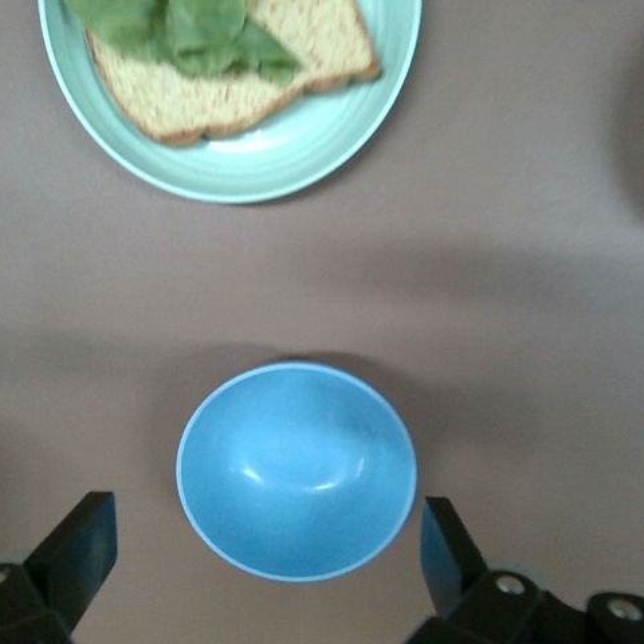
**How far do I need to slide sideways to line up with the blue bowl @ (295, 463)?**
right 0.6 centimetres

**remaining end effector advance to the blue bowl?**
17.3 centimetres

